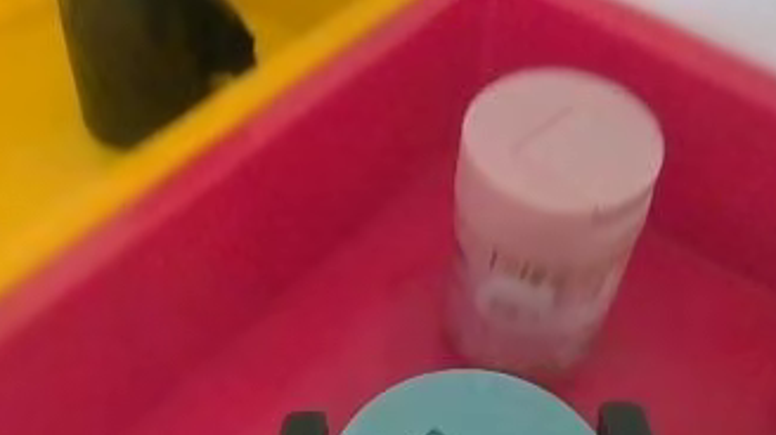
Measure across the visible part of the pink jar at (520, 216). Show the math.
Actual size ≈ 4.4 cm
Edges: (458, 203), (634, 242)
Size in pixels = √((634 - 458)² + (242 - 203)²) = 180 px
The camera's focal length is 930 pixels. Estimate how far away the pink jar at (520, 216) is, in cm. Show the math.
Distance from the camera = focal length · actual size / size in pixels = 930 · 4.4 / 180 = 22.7 cm
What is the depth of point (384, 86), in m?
0.27
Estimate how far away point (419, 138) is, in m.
0.31
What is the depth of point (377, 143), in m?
0.28
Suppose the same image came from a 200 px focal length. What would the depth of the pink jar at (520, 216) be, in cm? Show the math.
Distance from the camera = focal length · actual size / size in pixels = 200 · 4.4 / 180 = 4.9 cm
